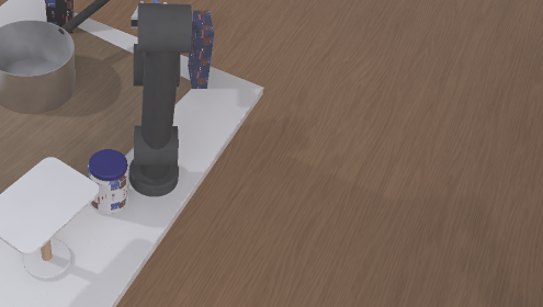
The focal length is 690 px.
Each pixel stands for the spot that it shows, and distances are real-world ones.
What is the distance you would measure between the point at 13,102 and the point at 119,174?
37.9 cm

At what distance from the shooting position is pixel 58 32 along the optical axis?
1578mm

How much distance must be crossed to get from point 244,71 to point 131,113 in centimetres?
120.0

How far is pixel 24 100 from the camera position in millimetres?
1489

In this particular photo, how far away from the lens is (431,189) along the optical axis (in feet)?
8.077

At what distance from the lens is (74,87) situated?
1588 mm

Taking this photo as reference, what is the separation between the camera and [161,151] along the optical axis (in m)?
1.348

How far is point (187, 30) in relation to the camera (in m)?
1.115

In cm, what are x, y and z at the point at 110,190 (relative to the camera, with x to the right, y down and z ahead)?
(-31.1, 7.1, 131.4)

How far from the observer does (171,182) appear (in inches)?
55.78

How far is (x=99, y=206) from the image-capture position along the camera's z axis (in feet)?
4.435

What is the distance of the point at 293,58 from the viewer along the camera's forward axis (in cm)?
283.9

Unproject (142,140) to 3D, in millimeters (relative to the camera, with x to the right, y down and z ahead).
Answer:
(-253, -25, 1339)

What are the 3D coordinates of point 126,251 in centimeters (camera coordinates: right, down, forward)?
(-28.0, 19.0, 132.1)
